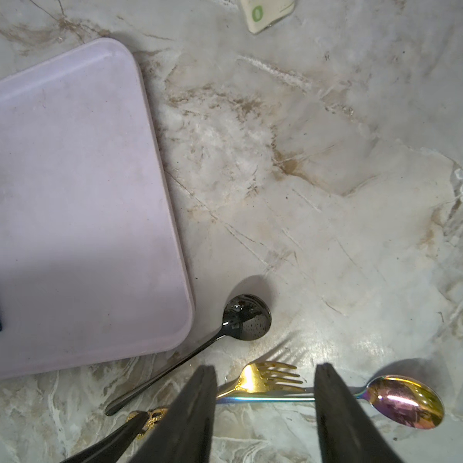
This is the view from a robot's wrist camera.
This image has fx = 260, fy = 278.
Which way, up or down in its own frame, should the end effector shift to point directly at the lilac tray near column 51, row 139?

up

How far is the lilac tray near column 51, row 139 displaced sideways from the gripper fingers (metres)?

left by 0.217

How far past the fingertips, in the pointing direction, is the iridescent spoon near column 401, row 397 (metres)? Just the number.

0.065

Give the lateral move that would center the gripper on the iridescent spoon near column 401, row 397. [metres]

right by 0.104

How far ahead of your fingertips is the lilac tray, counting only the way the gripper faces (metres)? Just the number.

0.206

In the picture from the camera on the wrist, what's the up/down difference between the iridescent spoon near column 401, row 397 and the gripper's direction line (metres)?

down by 0.111

